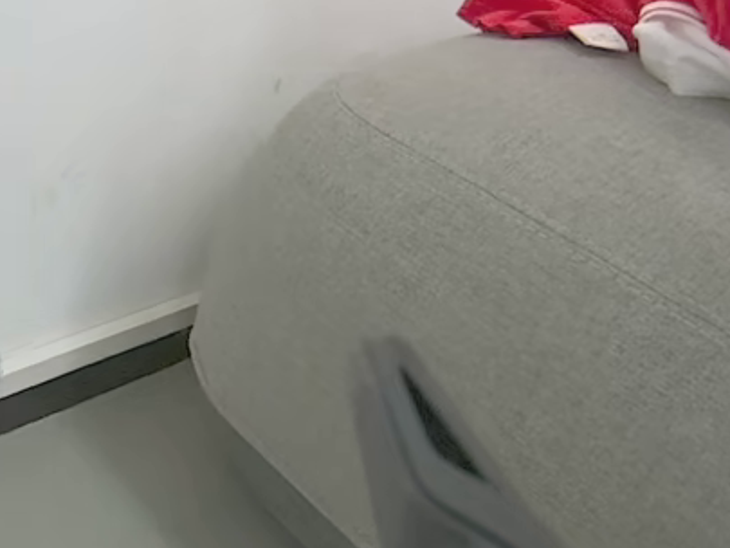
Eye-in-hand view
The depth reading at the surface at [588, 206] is 0.454 m.
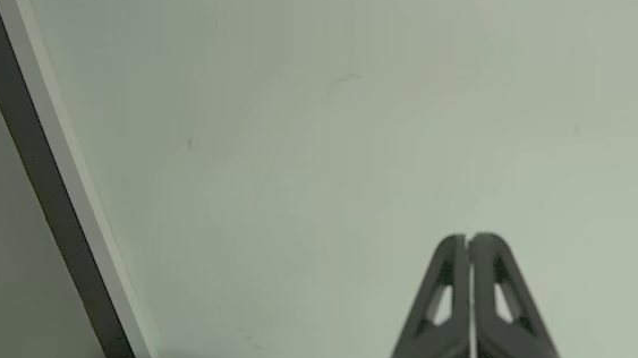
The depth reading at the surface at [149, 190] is 0.707 m.
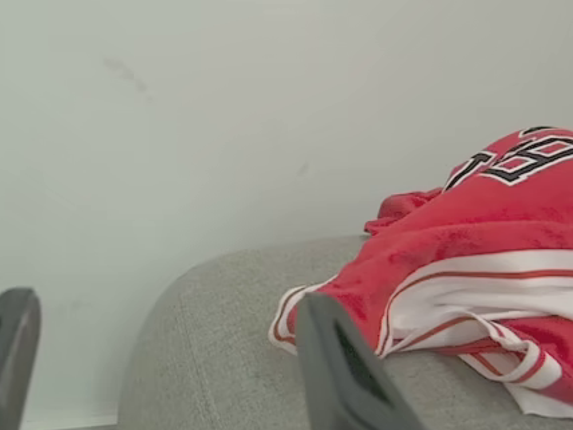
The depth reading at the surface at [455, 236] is 0.319 m.
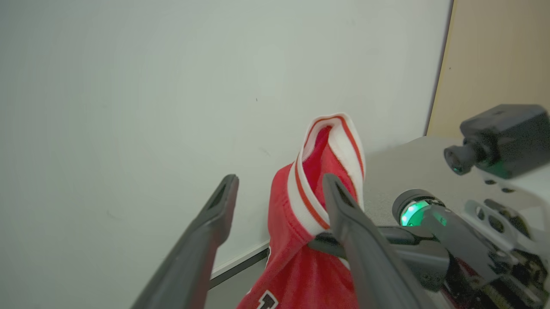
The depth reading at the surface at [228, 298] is 0.682 m.
